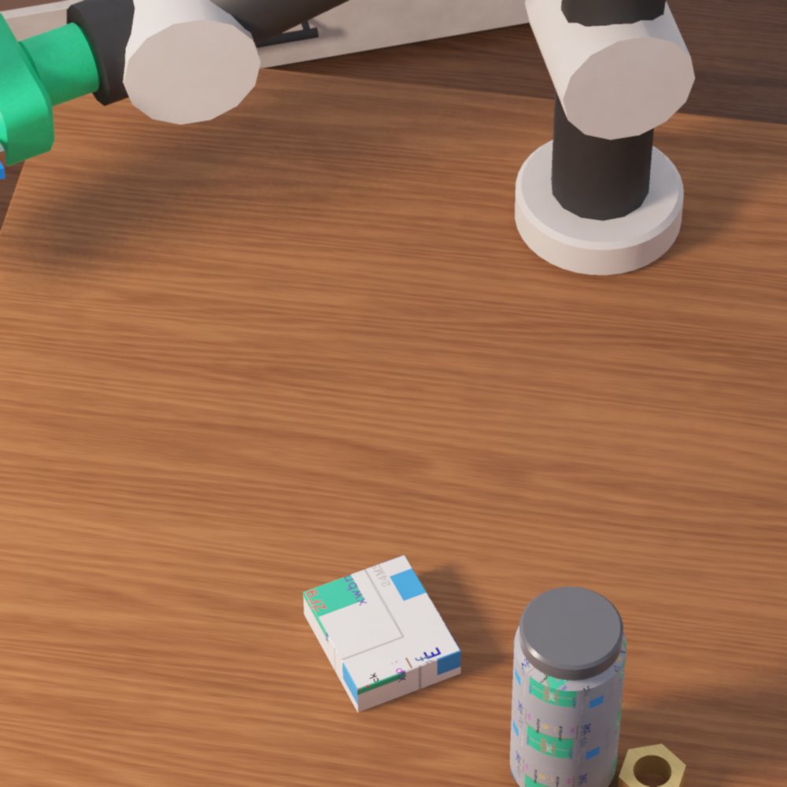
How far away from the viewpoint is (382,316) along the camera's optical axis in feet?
7.257

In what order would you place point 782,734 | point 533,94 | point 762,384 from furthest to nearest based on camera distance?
point 533,94 > point 762,384 > point 782,734

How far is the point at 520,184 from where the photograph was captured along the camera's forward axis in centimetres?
225.3

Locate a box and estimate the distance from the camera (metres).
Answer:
(382, 633), 1.988 metres

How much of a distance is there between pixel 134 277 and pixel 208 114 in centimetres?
18.2

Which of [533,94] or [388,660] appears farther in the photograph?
[533,94]

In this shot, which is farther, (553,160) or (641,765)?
(553,160)

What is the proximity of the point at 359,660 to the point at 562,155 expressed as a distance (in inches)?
17.43

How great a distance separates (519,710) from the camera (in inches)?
73.78

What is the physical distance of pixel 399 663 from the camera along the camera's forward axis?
1972 mm

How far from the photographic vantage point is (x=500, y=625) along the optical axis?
2.025 meters

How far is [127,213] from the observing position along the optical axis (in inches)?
89.93

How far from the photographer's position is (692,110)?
3.223 metres

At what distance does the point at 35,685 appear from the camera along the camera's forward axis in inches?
78.54

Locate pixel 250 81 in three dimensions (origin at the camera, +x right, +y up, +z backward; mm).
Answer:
(-100, 219, -2096)

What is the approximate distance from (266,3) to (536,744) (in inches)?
21.56

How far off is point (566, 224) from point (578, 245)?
2.0cm

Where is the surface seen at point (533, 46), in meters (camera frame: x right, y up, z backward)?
(0.155, 0.382, -3.292)
